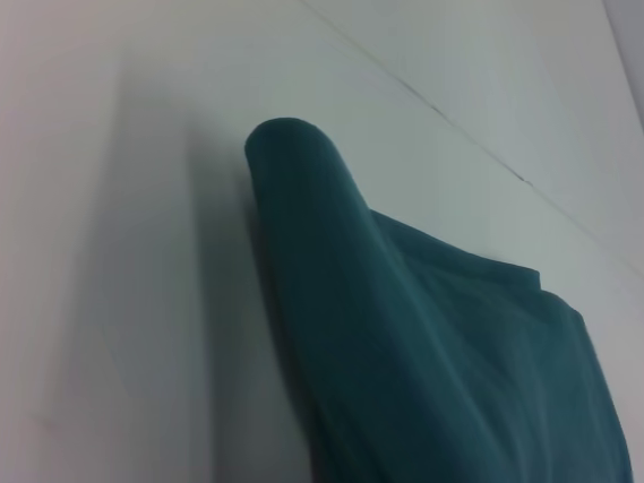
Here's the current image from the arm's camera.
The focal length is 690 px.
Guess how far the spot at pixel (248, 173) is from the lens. 271mm.
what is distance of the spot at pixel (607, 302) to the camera 570mm.
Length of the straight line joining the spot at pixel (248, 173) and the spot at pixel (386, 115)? 134mm.
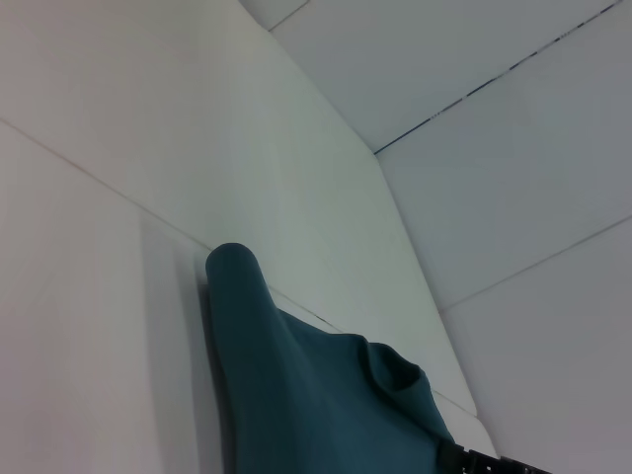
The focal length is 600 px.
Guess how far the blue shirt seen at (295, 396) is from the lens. 364mm.
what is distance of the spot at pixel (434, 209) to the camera 1145mm.
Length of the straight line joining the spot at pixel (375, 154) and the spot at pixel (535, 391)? 577mm.
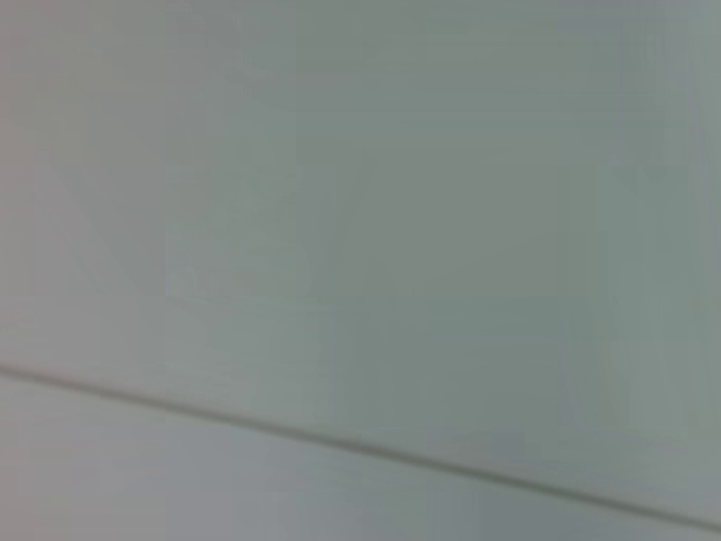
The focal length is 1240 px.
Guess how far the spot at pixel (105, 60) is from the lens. 390mm.
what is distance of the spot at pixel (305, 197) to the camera 391mm.
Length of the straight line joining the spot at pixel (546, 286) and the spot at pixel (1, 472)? 198mm.
